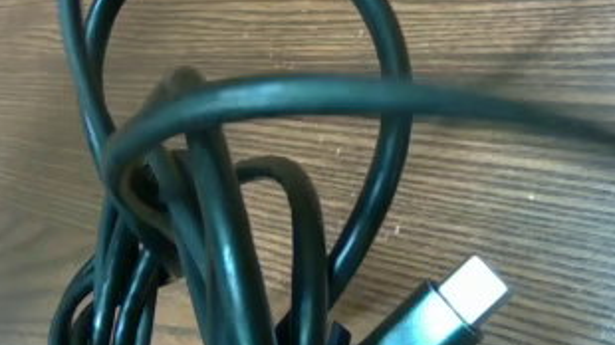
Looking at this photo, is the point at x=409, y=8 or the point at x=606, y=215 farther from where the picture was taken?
The point at x=409, y=8, it's more distant.
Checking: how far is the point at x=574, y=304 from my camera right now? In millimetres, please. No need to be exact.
It's roughly 169 millimeters from the lens.
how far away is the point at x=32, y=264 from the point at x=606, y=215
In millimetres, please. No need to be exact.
Estimated: 268 millimeters.
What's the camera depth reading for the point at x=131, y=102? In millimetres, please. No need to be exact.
313 millimeters from the camera.
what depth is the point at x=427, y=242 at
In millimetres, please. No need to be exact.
I'd estimate 200 millimeters.
